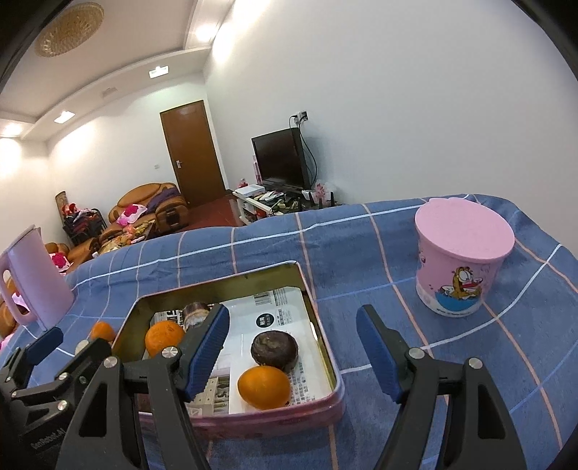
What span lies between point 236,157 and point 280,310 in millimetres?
3276

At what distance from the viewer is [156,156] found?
10.803 ft

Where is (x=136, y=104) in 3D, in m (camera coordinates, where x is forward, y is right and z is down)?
(2.690, -2.891, -2.694)

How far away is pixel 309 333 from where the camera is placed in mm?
196

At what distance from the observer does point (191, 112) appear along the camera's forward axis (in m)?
3.34

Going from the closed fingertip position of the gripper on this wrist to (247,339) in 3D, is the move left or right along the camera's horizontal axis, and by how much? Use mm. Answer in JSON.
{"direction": "left", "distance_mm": 45}

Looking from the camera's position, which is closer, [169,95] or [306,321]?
[306,321]

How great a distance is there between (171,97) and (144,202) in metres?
2.11

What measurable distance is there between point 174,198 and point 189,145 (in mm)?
1338

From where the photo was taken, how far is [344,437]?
10.5 cm

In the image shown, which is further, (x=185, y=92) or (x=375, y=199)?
(x=185, y=92)

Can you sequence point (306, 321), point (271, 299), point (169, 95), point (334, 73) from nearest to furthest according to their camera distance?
point (306, 321) < point (271, 299) < point (334, 73) < point (169, 95)

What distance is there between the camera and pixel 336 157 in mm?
1295

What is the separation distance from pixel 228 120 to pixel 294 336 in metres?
3.37

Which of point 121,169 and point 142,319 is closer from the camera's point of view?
point 142,319

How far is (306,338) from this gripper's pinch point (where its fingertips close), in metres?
0.08

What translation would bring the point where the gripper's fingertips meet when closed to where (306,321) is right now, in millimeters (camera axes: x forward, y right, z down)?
(80, 13, 35)

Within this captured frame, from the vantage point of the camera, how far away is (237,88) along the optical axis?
2.09 meters

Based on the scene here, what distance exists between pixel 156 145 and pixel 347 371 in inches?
175.82

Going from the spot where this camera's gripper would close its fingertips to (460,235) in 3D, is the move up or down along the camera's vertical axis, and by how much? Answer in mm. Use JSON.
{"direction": "up", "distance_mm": 48}

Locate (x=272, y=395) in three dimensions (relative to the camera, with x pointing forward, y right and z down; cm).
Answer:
(12.3, -1.3, 9.6)

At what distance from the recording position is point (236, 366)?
0.575 ft

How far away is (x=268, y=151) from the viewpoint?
1.72 m

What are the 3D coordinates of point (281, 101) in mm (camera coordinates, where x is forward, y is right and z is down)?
(1521, -80, -1207)

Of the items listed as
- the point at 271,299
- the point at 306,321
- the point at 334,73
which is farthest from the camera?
the point at 334,73

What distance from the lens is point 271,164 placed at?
177.5 cm

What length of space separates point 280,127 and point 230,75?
1.40 m
